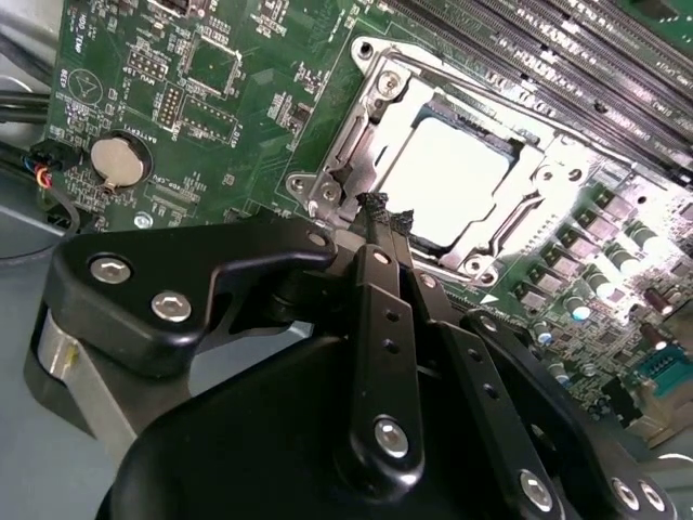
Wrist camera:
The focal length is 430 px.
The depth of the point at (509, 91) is 5.9 inches.
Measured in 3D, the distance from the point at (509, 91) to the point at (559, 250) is 2.8 inches.
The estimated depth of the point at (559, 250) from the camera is 7.2 inches.
